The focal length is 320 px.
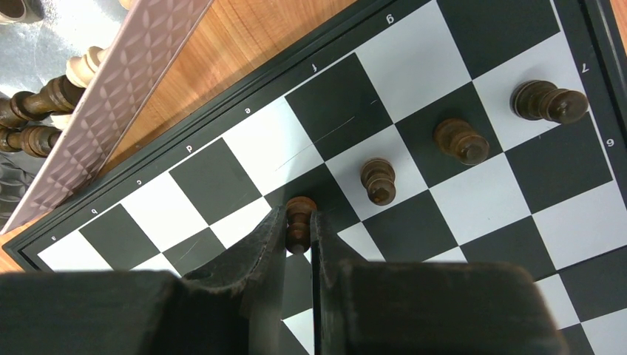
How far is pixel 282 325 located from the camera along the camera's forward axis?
18.6 cm

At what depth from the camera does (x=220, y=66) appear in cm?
15.9

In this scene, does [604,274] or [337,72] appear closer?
[337,72]

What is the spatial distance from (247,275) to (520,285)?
0.178 ft

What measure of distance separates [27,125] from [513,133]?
9.52 inches

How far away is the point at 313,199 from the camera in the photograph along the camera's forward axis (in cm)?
15.6

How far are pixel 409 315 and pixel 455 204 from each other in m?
0.133

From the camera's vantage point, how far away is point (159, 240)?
17.5 cm

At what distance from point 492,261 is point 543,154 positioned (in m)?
0.057

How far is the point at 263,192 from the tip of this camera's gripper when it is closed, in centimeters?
2.1

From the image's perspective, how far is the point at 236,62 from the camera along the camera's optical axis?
157 millimetres

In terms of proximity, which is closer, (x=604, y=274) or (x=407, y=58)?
(x=407, y=58)

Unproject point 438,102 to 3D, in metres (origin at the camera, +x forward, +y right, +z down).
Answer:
(0.135, 0.054, -0.031)

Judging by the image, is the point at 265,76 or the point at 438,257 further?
the point at 438,257

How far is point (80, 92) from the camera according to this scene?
0.157 m

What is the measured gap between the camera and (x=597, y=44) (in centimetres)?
12.1

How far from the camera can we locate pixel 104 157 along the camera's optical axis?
17.6cm

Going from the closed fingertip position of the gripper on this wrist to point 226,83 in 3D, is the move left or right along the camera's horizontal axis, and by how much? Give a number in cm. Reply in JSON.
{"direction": "left", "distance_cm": 3.7}

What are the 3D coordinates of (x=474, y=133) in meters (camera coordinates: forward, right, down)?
(0.117, 0.061, -0.016)

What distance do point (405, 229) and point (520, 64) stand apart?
0.086 meters

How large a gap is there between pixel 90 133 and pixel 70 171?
26 millimetres

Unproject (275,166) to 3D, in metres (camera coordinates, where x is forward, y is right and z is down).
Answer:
(0.152, -0.017, -0.005)

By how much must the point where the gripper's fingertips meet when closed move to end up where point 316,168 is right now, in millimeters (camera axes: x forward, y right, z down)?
(1, 9, -21)

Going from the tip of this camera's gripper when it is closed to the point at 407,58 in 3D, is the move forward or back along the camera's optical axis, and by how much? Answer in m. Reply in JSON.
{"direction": "back", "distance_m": 0.019}

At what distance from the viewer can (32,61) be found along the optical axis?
16.5 centimetres
